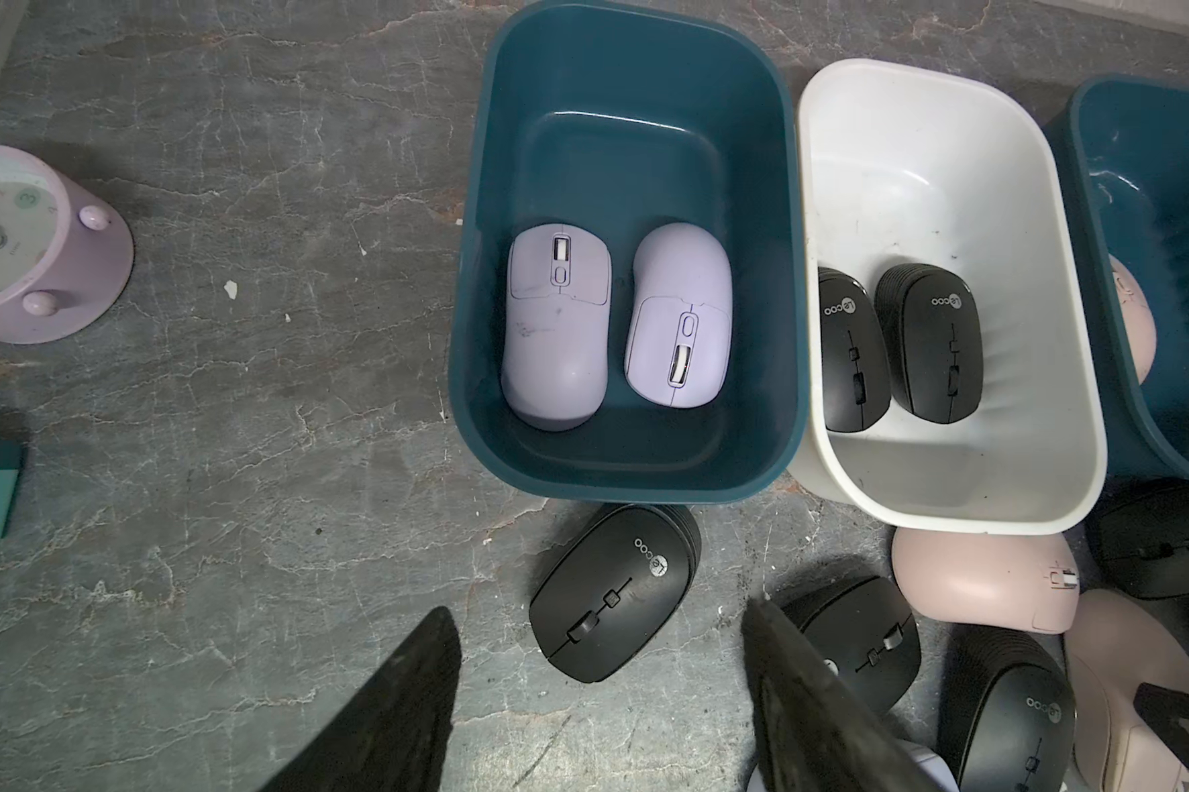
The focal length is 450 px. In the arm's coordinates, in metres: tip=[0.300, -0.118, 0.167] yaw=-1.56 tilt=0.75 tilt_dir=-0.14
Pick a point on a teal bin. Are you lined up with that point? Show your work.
Teal bin: at (629, 139)
Going straight down, the gripper lands at: (564, 571)
Offset right in the image ~ 0.038 m
Offset up in the image ~ 0.251 m
Image right, in the arm's axes = (cos(yaw), sin(yaw)) = (cos(-1.56), sin(-1.56)) = (0.011, -1.000)
Image up, in the arm's axes = (-sin(yaw), cos(yaw)) = (1.000, 0.011)
Move = offset right * image right + offset up * image up = 0.038 * (0.011, -1.000) + 0.251 * (1.000, 0.011) = (0.251, -0.035) m
Goal = tip + move = (0.300, -0.118) + (0.251, -0.035) = (0.551, -0.153) m
Distance to move = sqrt(0.251**2 + (-0.035)**2) = 0.253 m
Lined up (within 0.02 m)? 0.253 >= 0.02, so no
